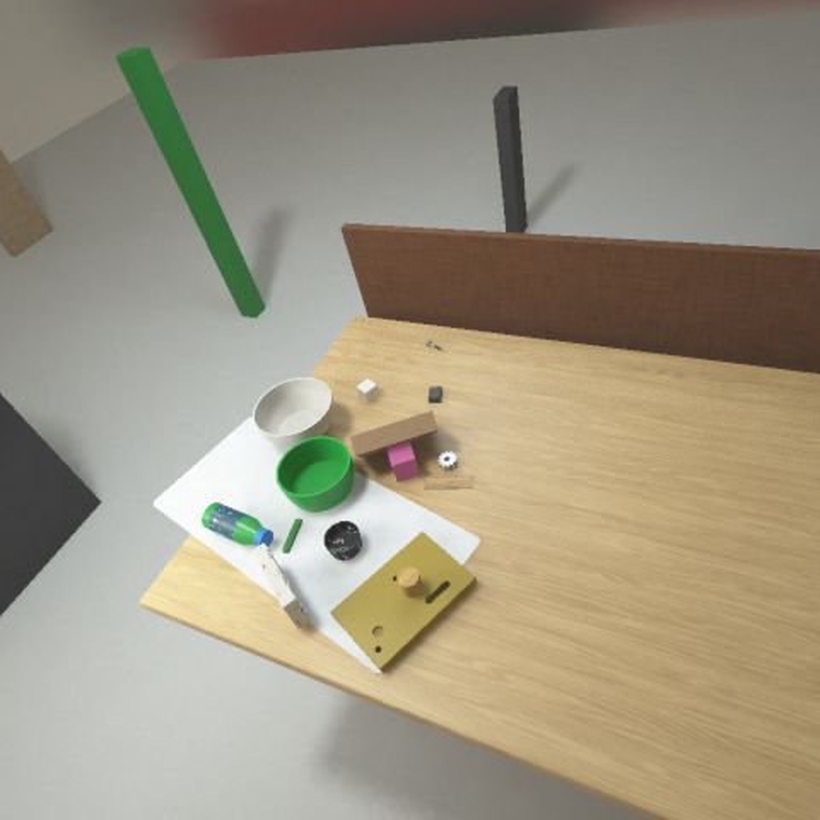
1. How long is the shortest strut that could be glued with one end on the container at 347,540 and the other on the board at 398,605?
approximately 2 in
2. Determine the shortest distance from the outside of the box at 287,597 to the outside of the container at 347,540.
approximately 3 in
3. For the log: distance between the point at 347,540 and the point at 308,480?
approximately 6 in
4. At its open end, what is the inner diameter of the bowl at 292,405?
approximately 6 in
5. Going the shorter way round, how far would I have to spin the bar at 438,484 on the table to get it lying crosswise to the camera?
approximately 7 degrees
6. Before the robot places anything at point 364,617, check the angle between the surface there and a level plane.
approximately 0 degrees
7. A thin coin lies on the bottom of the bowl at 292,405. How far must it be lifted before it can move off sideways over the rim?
approximately 2 in
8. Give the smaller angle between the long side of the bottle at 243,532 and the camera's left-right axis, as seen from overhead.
approximately 30 degrees
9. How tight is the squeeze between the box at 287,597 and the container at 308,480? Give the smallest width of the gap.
approximately 4 in
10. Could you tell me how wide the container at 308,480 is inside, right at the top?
approximately 5 in
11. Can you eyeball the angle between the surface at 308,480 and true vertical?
approximately 89 degrees
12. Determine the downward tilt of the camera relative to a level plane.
approximately 44 degrees
